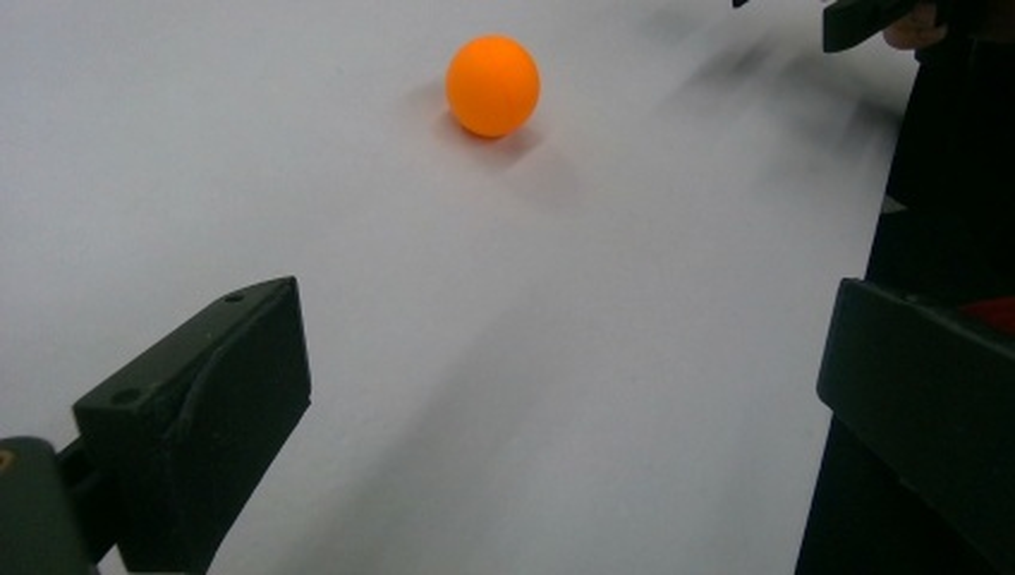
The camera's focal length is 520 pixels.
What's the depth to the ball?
206 millimeters
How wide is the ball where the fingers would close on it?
39 millimeters
